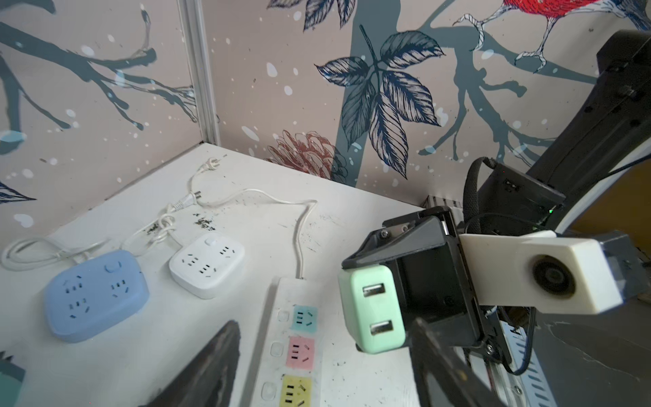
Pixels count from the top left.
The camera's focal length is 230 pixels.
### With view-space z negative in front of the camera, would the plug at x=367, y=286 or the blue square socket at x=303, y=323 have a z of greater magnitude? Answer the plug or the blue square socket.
the blue square socket

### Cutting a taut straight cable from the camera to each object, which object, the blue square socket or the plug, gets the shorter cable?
the plug

